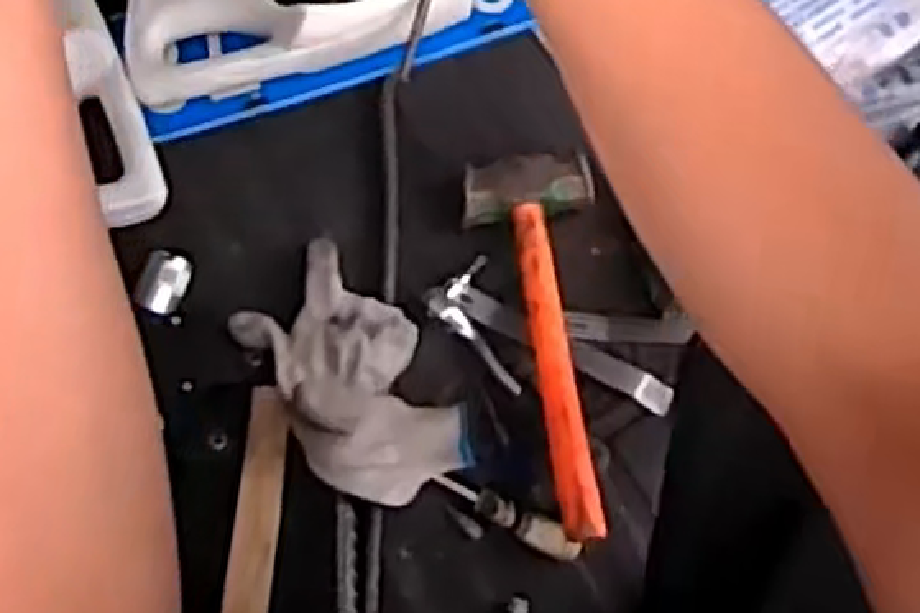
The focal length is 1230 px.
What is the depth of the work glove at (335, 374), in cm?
94.1
